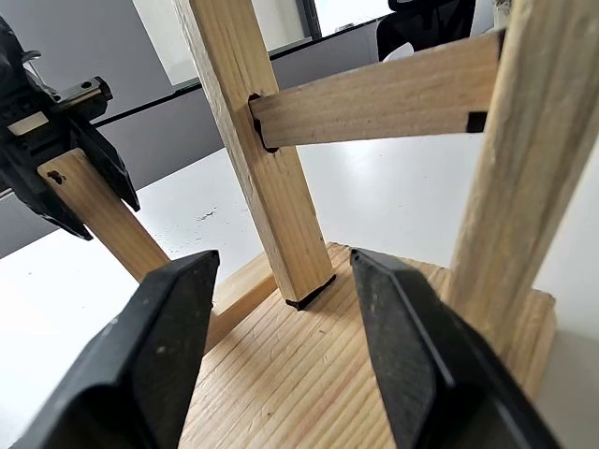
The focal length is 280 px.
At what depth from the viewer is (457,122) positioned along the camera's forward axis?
0.259ft

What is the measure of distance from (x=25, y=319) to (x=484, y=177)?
0.476m

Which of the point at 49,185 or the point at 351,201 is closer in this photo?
the point at 49,185

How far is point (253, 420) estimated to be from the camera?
0.409 feet

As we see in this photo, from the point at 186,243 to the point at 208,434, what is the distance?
28.0 centimetres

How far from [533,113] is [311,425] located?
0.123m

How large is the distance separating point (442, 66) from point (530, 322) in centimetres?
11.7

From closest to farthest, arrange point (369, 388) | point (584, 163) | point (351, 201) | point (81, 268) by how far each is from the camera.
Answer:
point (584, 163) → point (369, 388) → point (351, 201) → point (81, 268)

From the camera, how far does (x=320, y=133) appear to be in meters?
0.120

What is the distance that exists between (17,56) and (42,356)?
255 millimetres

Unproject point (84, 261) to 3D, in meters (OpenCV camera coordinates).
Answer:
(-0.323, 0.033, 0.446)

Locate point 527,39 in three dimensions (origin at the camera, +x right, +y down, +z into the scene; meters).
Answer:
(0.048, -0.040, 0.056)

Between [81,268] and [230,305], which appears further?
[81,268]

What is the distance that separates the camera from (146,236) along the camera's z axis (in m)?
0.180

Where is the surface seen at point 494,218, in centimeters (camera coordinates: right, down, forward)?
(5.2, -0.6, 7.3)

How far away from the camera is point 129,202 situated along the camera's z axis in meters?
0.171

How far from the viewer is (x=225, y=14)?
0.454ft

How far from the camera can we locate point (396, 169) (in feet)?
1.139

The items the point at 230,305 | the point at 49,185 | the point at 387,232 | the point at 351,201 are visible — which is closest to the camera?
the point at 49,185

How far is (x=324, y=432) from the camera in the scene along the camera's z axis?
111 millimetres

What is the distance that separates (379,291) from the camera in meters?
0.081

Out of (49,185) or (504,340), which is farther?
(49,185)

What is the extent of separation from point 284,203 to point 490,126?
0.110 m
